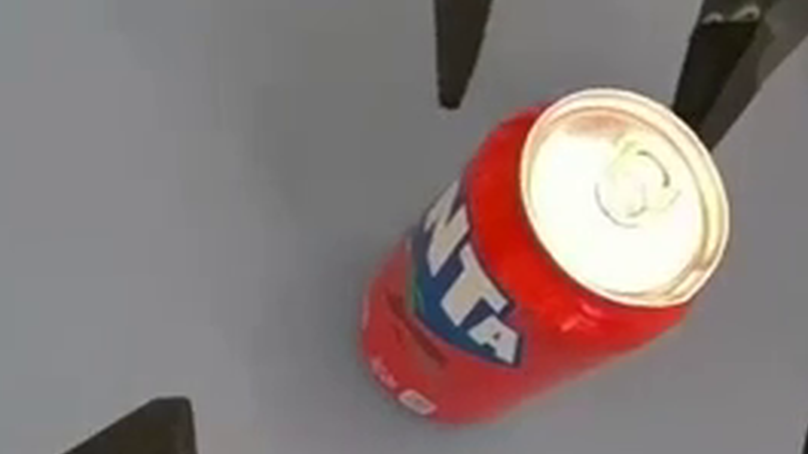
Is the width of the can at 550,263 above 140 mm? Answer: no
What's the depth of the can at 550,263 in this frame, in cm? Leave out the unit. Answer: 22.7
